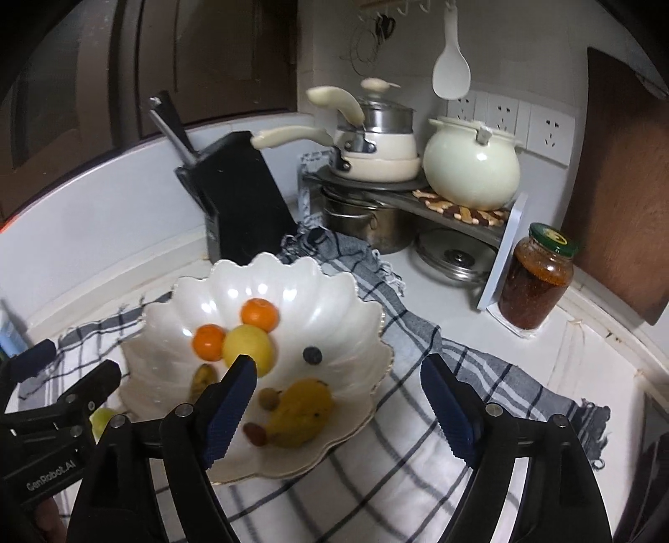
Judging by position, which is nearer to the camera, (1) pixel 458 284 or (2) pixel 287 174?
(1) pixel 458 284

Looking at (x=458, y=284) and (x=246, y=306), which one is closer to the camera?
(x=246, y=306)

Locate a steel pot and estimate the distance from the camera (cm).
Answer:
[368, 226], 43.2 cm

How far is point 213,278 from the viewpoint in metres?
0.324

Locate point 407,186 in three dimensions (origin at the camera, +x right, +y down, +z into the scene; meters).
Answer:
(0.113, -0.167, 0.392)

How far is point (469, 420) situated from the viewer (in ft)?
0.216

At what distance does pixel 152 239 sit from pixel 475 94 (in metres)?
0.667

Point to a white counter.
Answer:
(452, 309)

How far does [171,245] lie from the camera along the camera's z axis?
41.9 centimetres

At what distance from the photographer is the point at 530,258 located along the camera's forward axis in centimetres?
27.4

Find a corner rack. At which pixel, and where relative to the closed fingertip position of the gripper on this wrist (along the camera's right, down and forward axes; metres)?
(498, 234), offset (0.208, -0.106, 0.158)

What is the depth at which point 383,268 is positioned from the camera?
0.424 m

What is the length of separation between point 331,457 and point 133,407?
7.54 inches

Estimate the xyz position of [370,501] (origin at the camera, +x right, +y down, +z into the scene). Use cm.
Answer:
(2.8, 18.8, 16.7)

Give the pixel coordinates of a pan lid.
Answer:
(456, 259)

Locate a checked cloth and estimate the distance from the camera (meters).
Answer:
(418, 451), 0.203 meters

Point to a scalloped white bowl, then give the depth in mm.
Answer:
[326, 288], 321 mm

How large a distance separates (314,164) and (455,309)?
0.378 m

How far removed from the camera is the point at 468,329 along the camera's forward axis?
0.333m

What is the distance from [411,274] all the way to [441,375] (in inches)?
14.05

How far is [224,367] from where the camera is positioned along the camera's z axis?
267 millimetres

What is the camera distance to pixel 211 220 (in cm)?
37.5
